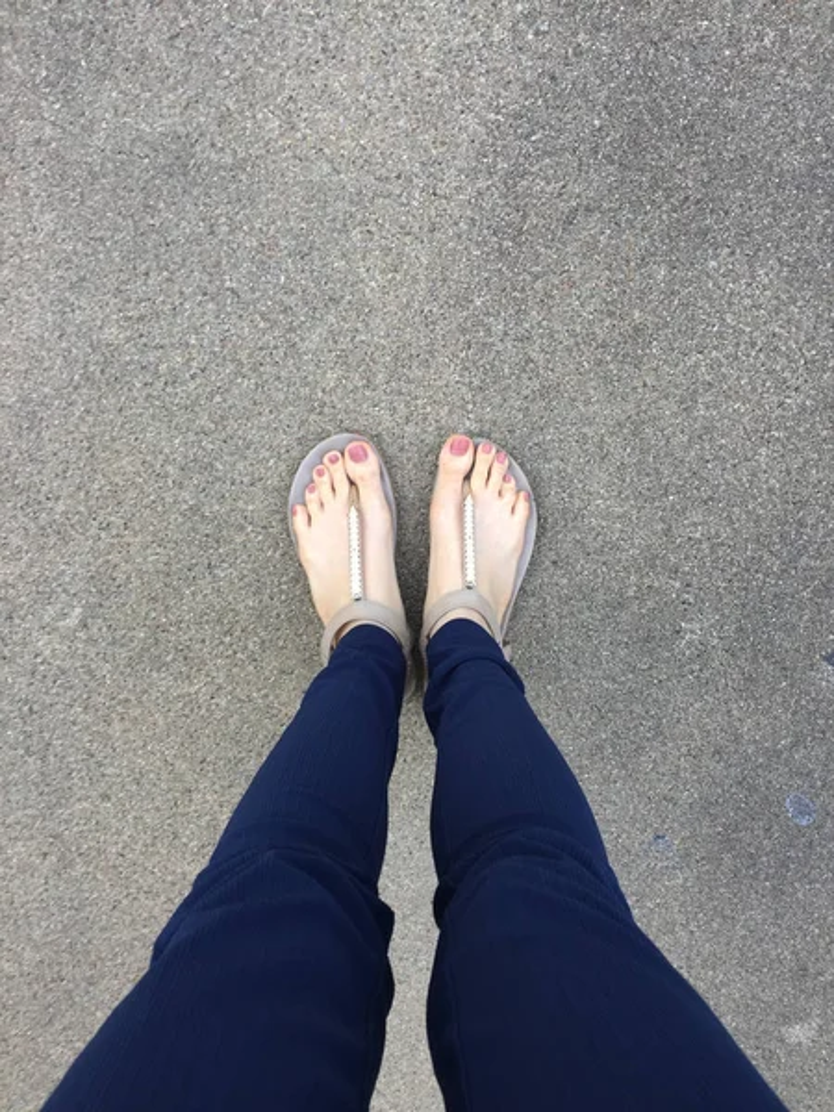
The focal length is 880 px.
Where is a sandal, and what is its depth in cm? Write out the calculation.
Pixel: (356, 562)
Opposite edges: (328, 438), (406, 658)
Apparent size = sqrt((406 - 328)^2 + (658 - 438)^2) = 233 px
Actual size ≈ 20.1 cm
Distance from the camera = focal length * actual size / apparent size = 880 * 20.1 / 233 = 75.9 cm
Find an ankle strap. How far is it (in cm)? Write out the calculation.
Pixel: (367, 618)
Opposite edges: (325, 627), (404, 621)
Apparent size = sqrt((404 - 325)^2 + (627 - 621)^2) = 79 px
Actual size ≈ 6.9 cm
Distance from the camera = focal length * actual size / apparent size = 880 * 6.9 / 79 = 76.9 cm
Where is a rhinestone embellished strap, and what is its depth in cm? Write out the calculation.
Pixel: (354, 555)
Opposite edges: (353, 505), (358, 601)
Apparent size = sqrt((358 - 353)^2 + (601 - 505)^2) = 96 px
Actual size ≈ 8.4 cm
Distance from the camera = focal length * actual size / apparent size = 880 * 8.4 / 96 = 77.0 cm
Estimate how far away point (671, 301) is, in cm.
73.8
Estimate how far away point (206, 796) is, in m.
0.796
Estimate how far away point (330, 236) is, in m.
0.726
